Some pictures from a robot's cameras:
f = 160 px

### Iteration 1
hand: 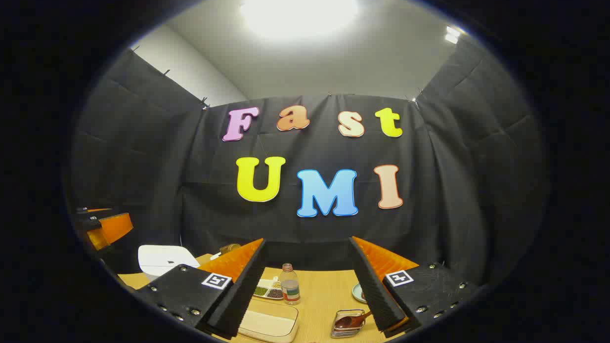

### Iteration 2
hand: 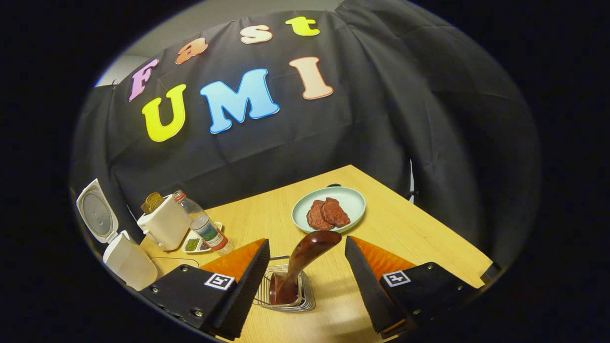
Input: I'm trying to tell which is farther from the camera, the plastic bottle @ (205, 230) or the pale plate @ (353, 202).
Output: The pale plate, by depth.
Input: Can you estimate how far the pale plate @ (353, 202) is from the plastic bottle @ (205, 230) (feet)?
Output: They're about 1.3 ft apart.
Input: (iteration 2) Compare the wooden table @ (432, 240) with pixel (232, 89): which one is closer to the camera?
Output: The closer one is the wooden table @ (432, 240).
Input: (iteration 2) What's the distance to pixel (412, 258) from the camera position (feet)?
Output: Maybe 0.6 ft.
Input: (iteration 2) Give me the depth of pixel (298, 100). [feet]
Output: Approximately 2.3 ft.
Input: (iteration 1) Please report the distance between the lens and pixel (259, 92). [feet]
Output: Approximately 8.2 ft.
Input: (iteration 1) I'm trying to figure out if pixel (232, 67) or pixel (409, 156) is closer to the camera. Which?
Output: That's pixel (409, 156).
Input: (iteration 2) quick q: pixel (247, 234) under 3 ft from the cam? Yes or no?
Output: yes
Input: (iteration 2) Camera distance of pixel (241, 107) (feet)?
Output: 2.1 ft or so.
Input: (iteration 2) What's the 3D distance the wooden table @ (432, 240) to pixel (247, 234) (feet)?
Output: About 1.6 ft, straight-line.
